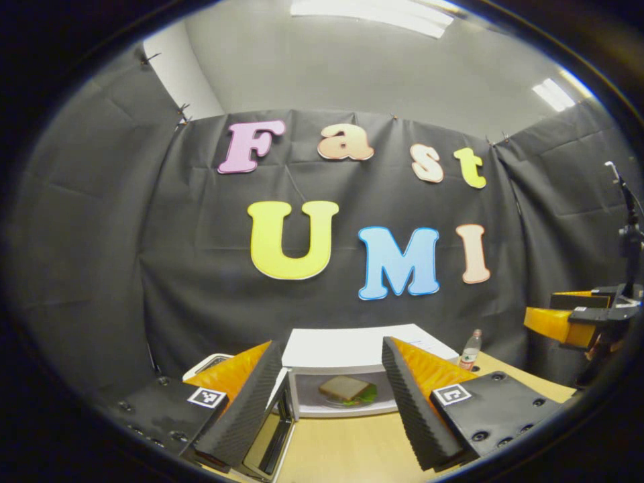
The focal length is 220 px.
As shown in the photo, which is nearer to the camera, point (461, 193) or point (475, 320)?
point (475, 320)

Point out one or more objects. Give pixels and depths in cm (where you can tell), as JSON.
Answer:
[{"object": "pale wooden table", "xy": [348, 446]}, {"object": "white microwave", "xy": [351, 351], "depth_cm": 47.7}, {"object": "small bottle", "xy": [471, 349], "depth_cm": 54.0}, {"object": "sandwich", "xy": [347, 390], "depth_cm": 50.6}]

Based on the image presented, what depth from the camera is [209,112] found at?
1.758 m

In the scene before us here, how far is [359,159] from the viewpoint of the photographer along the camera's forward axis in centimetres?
89.9

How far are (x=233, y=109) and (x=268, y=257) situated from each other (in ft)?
8.383

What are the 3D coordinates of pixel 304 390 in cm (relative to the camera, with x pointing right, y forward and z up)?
(-5.8, 51.2, -51.9)

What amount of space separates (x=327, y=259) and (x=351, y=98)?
7.362 feet

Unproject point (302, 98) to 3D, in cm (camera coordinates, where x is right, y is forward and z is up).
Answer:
(-24.4, 196.7, 187.9)

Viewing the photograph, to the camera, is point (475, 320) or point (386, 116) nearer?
point (475, 320)

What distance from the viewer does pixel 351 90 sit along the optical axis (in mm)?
1793

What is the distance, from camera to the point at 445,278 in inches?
31.95

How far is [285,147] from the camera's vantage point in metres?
0.908

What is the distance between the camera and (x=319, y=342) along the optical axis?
0.549 meters

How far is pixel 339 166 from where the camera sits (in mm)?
890

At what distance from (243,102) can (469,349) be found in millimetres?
3156

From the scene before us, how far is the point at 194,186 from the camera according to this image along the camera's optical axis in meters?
0.814

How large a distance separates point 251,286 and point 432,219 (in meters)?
0.815

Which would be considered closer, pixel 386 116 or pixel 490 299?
pixel 490 299
